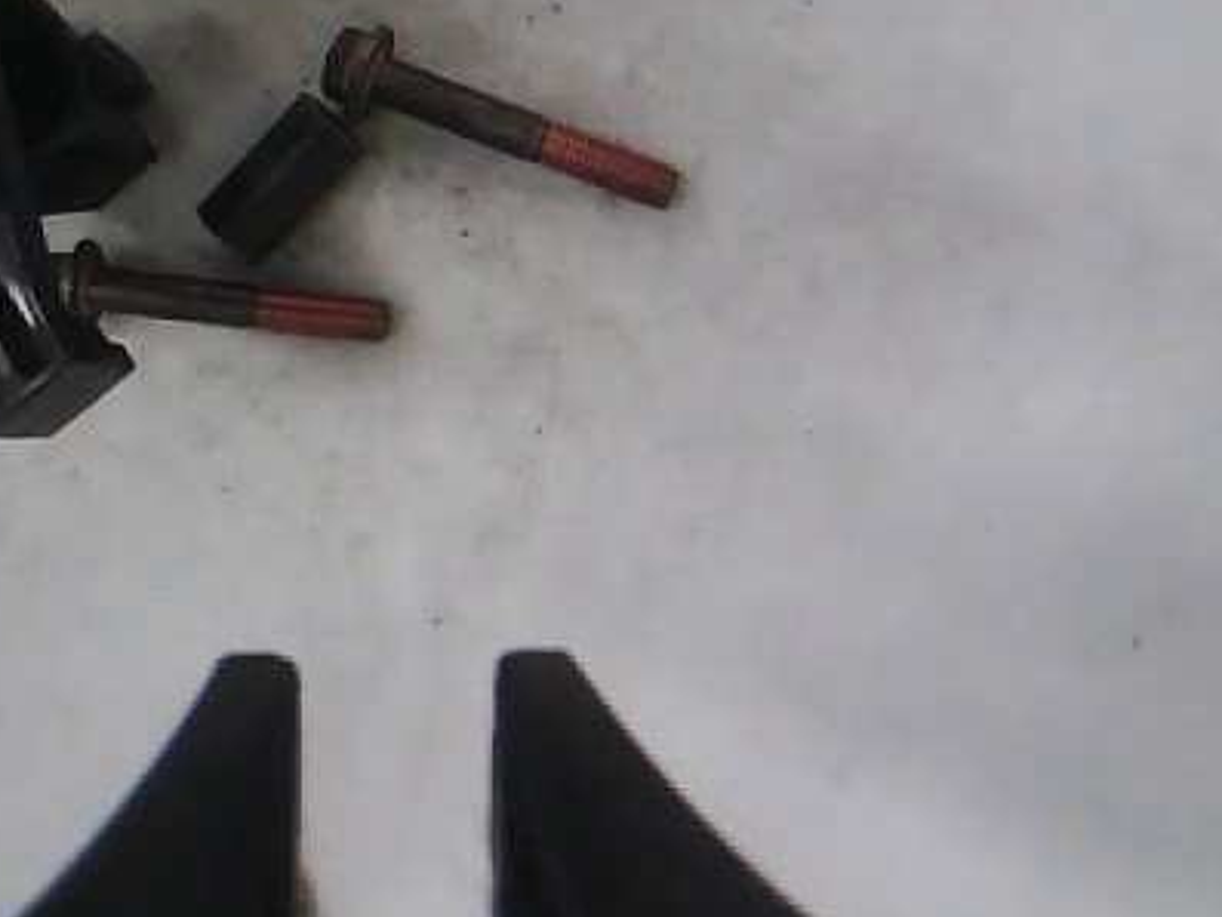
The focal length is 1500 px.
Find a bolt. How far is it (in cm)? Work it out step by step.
Pixel: (364, 72)
Opposite edges: (331, 55), (625, 198)
Size in the image = sqrt((625 - 331)**2 + (198 - 55)**2) = 327 px
Real size ~ 6.5 cm
Depth = focal length * real size / size in the image = 1500 * 6.5 / 327 = 29.8 cm
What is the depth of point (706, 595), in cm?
29.9
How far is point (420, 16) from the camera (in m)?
0.312
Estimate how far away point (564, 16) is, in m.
0.305
